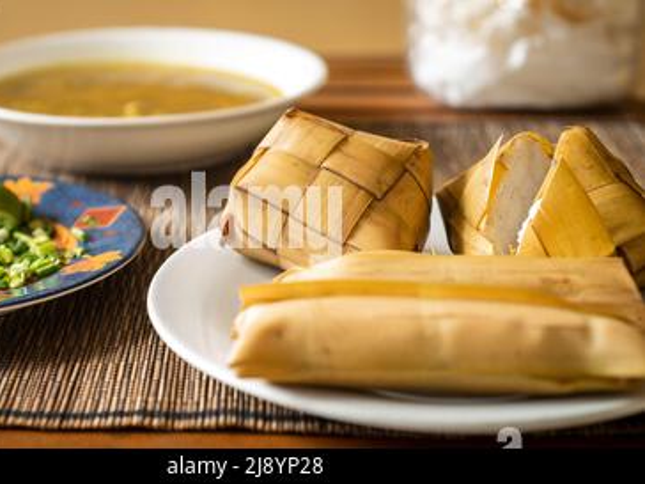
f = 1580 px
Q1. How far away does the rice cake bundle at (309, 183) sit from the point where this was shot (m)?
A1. ~0.676 meters

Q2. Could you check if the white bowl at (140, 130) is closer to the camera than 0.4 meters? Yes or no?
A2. No

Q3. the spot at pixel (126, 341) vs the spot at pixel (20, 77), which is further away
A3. The spot at pixel (20, 77)

